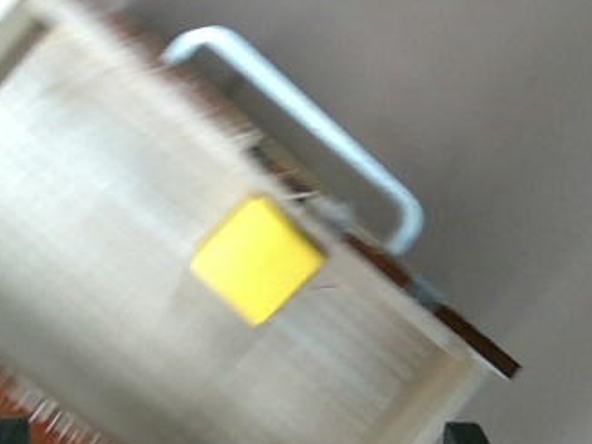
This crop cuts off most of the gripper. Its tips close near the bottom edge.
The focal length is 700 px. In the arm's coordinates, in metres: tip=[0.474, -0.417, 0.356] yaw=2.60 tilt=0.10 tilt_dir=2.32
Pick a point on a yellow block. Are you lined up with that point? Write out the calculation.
Yellow block: pixel (254, 260)
Spot straight below the gripper: (226, 247)
Gap right in the picture ~ 0.015 m
Gap up in the picture ~ -0.007 m
Picture right, in the arm's axes = (cos(yaw), sin(yaw)) = (cos(2.60), sin(2.60)) = (-0.857, 0.516)
Picture up, in the arm's axes = (-sin(yaw), cos(yaw)) = (-0.516, -0.857)
Move = gap right * picture right + gap up * picture up = 0.015 * (-0.857, 0.516) + (-0.007) * (-0.516, -0.857) = (-0.009, 0.014) m
New position = tip + move = (0.474, -0.417) + (-0.009, 0.014) = (0.465, -0.403) m
Distance to move = sqrt((-0.009)**2 + 0.014**2) = 0.017 m
Lined up (within 0.02 m)? 0.017 < 0.02, so yes
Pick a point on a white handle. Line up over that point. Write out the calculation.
White handle: pixel (238, 57)
Spot straight below the gripper: (226, 247)
Gap right in the picture ~ 0.011 m
Gap up in the picture ~ 0.101 m
Picture right, in the arm's axes = (cos(yaw), sin(yaw)) = (cos(2.60), sin(2.60)) = (-0.857, 0.516)
Picture up, in the arm's axes = (-sin(yaw), cos(yaw)) = (-0.516, -0.857)
Move = gap right * picture right + gap up * picture up = 0.011 * (-0.857, 0.516) + 0.101 * (-0.516, -0.857) = (-0.062, -0.081) m
New position = tip + move = (0.474, -0.417) + (-0.062, -0.081) = (0.412, -0.498) m
Distance to move = sqrt((-0.062)**2 + (-0.081)**2) = 0.102 m
Lined up to begin with (within 0.02 m)? 0.102 >= 0.02, so no
